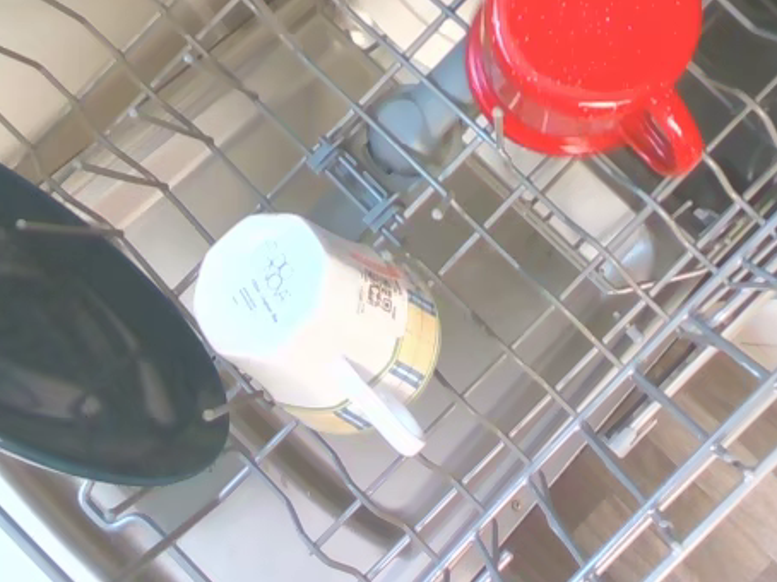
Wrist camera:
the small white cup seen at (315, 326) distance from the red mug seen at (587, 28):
14.8 centimeters.
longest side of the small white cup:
10.5 centimeters.
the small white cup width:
7.3 centimeters.
